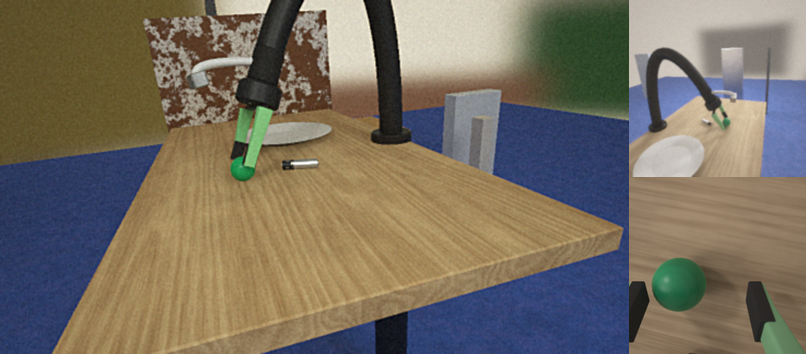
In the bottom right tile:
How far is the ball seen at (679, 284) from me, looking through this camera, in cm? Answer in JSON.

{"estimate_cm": 12.2}

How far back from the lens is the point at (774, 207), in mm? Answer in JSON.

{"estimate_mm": 148}

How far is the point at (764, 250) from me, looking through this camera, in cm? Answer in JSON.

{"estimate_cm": 15.5}

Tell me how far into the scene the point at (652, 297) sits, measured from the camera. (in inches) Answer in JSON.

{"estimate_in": 6.7}

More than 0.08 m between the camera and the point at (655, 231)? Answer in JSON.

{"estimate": true}

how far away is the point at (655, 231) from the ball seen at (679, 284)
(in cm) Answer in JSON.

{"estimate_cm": 6.5}

